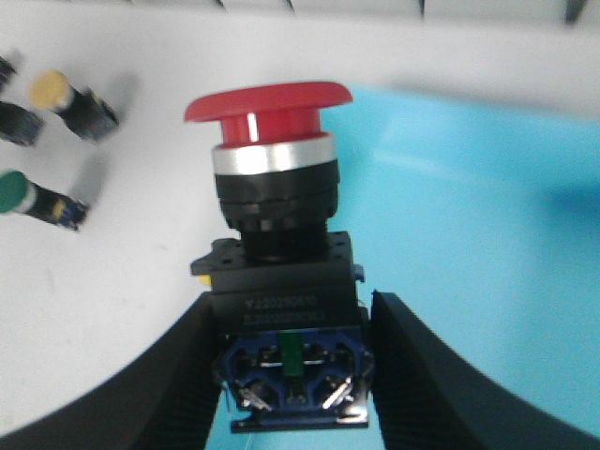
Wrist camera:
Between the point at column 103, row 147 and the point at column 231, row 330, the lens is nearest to the point at column 231, row 330.
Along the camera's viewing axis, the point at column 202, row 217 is 17 inches out.
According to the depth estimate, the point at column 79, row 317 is 17 inches from the camera.
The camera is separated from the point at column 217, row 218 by 16 inches.
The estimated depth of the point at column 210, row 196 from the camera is 17 inches.
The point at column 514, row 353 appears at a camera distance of 12 inches.
